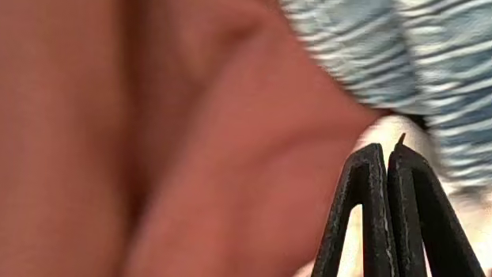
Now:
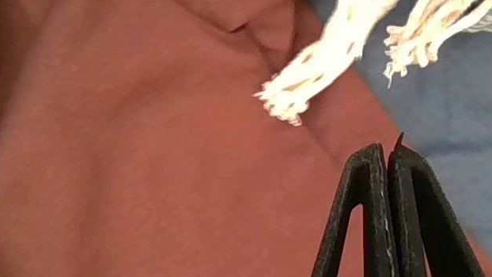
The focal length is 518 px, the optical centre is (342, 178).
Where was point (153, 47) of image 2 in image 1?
[312, 103]
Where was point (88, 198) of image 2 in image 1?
[238, 249]
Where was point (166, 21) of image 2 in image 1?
[326, 78]
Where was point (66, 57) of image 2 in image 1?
[230, 113]
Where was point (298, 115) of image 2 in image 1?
hidden
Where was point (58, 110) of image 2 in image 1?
[218, 164]
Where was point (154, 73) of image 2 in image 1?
[309, 128]
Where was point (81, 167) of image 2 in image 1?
[233, 219]
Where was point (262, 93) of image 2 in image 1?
hidden
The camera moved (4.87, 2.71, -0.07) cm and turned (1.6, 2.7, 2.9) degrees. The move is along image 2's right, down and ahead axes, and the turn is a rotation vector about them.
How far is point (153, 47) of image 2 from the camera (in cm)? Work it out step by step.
Match in image 1: (312, 103)
Lens distortion: small
Corrected for the turn = (312, 103) rotated by (-1.6, -2.7, -2.9) degrees = (284, 120)
Parallax in x = 284 − 153 = 131 px
Pixels from centre = 284 − 342 = -58 px
Depth = (focal length × move right − pixels from centre × move ahead) ÷ parallax = (518 × 4.87 − (-58) × (-0.07)) ÷ 131 = (2522.66 − 4.06) ÷ 131 = 2518.6 ÷ 131 = 19.2 cm
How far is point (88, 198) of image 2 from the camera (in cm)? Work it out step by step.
Match in image 1: (238, 249)
Lens distortion: small
Corrected for the turn = (238, 249) rotated by (-1.6, -2.7, -2.9) degrees = (216, 271)
Parallax in x = 216 − 88 = 128 px
Pixels from centre = 216 − 342 = -126 px
Depth = (focal length × move right − pixels from centre × move ahead) ÷ parallax = (518 × 4.87 − (-126) × (-0.07)) ÷ 128 = (2522.66 − 8.82) ÷ 128 = 2513.84 ÷ 128 = 19.6 cm
